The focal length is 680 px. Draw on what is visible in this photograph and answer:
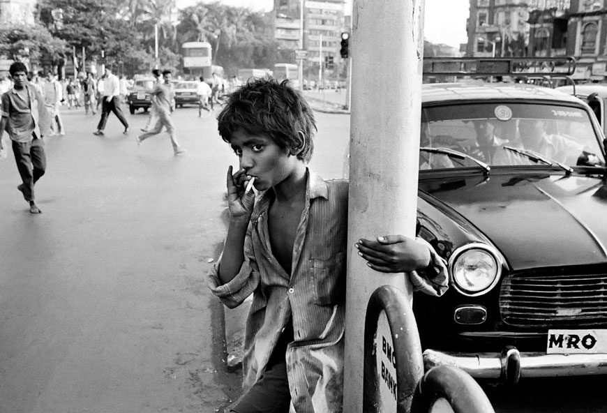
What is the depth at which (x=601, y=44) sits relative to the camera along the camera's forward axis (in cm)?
6825

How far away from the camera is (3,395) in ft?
12.0

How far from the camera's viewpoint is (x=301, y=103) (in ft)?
6.98

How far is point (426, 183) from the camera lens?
13.9 ft

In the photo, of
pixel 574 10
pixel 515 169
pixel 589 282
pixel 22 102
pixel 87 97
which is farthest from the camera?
pixel 574 10

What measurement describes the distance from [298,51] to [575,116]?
123 ft

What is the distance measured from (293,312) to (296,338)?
77mm

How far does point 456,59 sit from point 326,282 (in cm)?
348

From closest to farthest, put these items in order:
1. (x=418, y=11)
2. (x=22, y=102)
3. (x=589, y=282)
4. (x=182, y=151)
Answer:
(x=418, y=11) → (x=589, y=282) → (x=22, y=102) → (x=182, y=151)

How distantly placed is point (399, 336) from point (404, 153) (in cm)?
66

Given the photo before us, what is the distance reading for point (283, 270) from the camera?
2148 millimetres

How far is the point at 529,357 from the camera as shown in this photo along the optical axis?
3223mm

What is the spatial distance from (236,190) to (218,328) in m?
2.72

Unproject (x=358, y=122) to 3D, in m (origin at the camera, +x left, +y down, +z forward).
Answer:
(-0.17, -0.26, 2.10)

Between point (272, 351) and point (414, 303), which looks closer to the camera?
point (272, 351)

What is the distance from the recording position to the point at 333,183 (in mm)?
2299

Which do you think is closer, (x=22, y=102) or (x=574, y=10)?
(x=22, y=102)

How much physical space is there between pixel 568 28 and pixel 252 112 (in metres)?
79.1

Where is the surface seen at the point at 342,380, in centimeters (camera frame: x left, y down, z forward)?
(-13, 57, 220)

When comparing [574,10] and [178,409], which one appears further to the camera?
[574,10]

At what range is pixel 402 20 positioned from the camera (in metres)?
2.00

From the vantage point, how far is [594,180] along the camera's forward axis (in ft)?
14.4

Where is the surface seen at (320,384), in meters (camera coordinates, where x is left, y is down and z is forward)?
(-0.05, 0.55, 2.10)
